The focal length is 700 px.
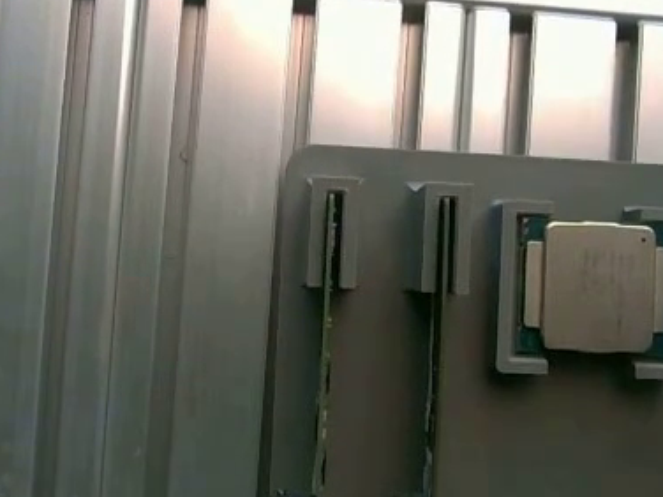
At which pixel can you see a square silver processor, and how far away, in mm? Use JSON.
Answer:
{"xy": [600, 288], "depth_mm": 231}

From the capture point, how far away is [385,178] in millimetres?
244

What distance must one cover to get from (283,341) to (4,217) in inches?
4.26

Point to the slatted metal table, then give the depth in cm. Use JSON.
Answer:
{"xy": [22, 268], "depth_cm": 24.3}

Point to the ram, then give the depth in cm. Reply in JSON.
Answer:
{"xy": [323, 356], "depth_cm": 22.6}

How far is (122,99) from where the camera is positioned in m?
0.248

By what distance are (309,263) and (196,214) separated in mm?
50

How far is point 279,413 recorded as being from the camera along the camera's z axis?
242 mm

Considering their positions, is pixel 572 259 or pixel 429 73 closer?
pixel 572 259

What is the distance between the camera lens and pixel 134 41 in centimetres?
25.0

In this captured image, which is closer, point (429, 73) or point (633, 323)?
point (633, 323)

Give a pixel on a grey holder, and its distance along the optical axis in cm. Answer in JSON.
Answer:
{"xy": [372, 409], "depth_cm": 23.9}

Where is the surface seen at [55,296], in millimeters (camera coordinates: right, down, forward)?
(-98, 17, 244)

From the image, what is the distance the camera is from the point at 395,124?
253mm

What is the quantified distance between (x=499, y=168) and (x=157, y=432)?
152 mm

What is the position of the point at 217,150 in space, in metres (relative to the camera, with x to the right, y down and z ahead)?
(-0.041, -0.035, 0.248)

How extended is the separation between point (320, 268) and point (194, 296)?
0.168ft

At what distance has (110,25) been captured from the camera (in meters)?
0.249

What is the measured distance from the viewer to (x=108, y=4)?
0.249m

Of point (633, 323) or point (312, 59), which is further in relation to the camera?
point (312, 59)

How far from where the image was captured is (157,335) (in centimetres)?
24.4
